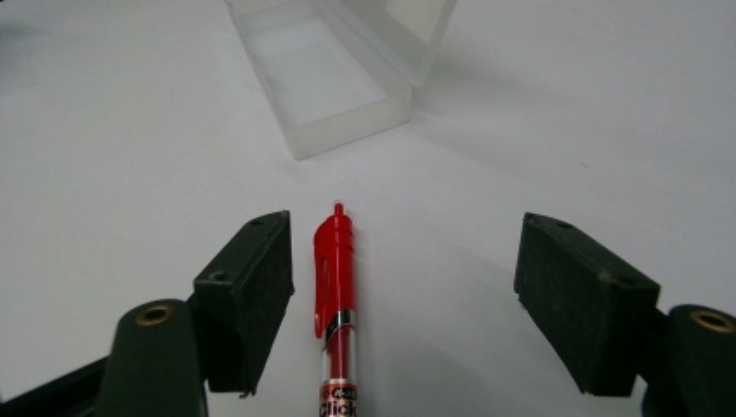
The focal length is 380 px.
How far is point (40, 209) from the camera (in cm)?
19.6
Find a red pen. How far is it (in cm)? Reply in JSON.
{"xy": [334, 237], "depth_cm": 15.1}
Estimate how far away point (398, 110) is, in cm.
20.4
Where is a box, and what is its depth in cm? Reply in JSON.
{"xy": [341, 52], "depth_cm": 27.2}
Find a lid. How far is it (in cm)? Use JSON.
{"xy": [401, 25], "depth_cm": 21.3}
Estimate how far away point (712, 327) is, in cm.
6.1
